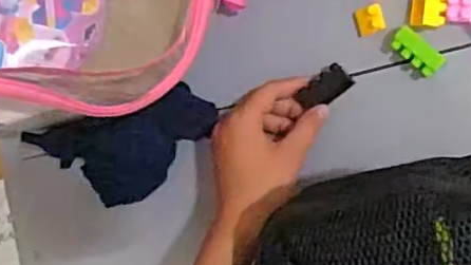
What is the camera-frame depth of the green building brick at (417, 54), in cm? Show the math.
Edges: (394, 32), (437, 70)
Real size across the line of sight ≈ 4.2 cm
Apparent size = √((437 − 394)² + (70 − 32)²) = 57 px
Focal length ≈ 650 px
Distance = focal length × real size / apparent size = 650 × 4.2 / 57 = 47.9 cm
